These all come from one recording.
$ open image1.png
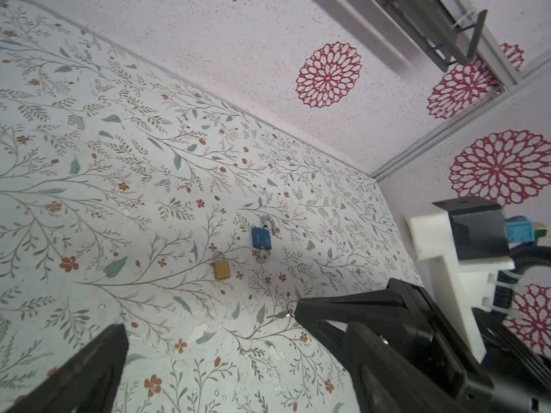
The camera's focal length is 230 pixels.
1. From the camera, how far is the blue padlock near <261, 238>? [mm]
434 mm
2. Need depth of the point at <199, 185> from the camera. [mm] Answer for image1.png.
417 mm
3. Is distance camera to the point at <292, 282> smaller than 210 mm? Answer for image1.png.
no
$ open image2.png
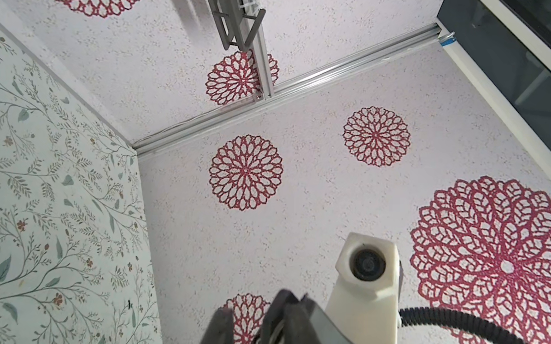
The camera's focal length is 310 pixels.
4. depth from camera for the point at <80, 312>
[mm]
459 mm
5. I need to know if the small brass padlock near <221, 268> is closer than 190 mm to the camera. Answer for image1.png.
no
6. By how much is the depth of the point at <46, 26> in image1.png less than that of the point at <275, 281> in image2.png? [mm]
376 mm
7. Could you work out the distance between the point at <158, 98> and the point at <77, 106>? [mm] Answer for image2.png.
196 mm
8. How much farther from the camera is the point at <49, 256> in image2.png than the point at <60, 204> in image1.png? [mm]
170 mm
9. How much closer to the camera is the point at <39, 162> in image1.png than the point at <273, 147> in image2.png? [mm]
592 mm
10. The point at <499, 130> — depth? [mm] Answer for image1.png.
775 mm
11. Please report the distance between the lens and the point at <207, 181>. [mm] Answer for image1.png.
435 mm
